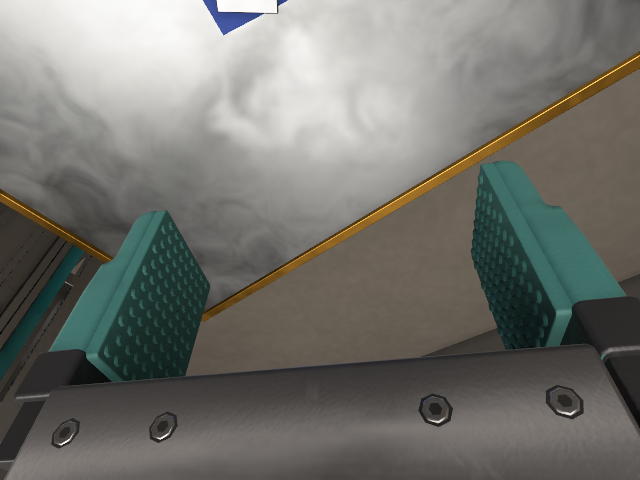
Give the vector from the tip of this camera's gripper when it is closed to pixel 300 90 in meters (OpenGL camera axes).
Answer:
(-0.019, 0.130, -0.220)

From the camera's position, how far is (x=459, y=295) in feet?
5.719

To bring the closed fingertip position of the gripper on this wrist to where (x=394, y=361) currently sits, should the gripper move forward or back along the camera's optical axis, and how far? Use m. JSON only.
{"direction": "back", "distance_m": 0.066}

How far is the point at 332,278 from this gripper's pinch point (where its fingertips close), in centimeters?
156.0

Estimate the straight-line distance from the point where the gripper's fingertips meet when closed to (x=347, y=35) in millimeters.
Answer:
251

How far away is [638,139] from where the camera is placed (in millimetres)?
1226

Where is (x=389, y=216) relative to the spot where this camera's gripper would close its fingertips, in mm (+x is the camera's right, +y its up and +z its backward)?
(251, 83, -1317)

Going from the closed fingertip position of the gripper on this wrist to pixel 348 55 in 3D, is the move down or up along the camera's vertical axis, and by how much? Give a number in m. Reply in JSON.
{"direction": "up", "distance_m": 0.151}

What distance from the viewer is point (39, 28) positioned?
32.1cm

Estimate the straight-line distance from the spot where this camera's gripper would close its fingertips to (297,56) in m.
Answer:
0.252

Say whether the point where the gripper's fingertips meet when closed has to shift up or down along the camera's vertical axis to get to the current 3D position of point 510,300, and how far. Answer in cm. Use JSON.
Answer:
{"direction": "down", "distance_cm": 1.7}

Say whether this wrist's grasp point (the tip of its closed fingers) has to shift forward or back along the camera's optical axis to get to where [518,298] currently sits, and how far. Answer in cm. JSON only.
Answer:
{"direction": "back", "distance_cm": 3.7}

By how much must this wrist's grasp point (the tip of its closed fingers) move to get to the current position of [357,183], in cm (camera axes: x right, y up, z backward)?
(3.7, 5.7, -28.6)

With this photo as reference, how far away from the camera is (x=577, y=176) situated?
4.330ft

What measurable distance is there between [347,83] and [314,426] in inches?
13.05

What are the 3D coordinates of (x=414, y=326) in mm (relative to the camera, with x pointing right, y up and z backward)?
(453, -414, -1904)

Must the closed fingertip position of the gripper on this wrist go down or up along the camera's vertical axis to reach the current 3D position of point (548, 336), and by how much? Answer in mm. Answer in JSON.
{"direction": "down", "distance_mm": 21}

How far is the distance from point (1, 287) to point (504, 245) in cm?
78.3

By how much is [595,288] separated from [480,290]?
1.776m

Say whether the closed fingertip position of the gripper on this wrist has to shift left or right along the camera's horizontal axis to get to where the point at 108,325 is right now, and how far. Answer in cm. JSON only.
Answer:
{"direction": "left", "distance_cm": 5.2}
